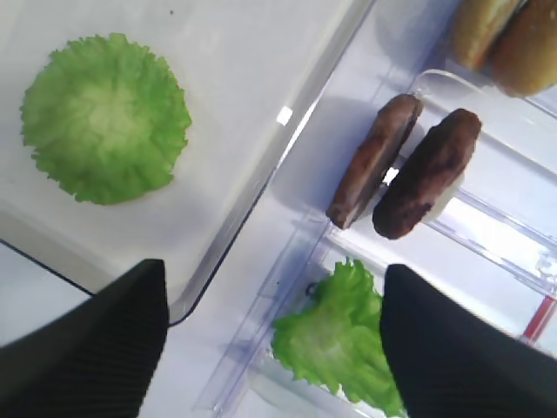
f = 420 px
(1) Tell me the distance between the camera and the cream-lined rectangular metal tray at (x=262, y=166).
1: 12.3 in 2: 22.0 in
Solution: 1
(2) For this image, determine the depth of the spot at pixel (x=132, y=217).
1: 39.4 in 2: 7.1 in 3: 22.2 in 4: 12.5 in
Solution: 4
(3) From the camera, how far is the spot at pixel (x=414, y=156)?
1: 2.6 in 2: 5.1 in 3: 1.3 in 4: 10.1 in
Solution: 4
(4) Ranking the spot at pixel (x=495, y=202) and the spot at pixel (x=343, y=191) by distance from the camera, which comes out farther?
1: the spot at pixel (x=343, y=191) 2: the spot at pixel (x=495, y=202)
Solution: 2
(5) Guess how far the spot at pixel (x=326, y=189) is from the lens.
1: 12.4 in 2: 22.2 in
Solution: 1
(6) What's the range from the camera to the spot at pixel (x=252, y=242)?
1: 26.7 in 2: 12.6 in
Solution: 2
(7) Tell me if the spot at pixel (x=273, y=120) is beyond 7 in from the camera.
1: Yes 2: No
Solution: 1
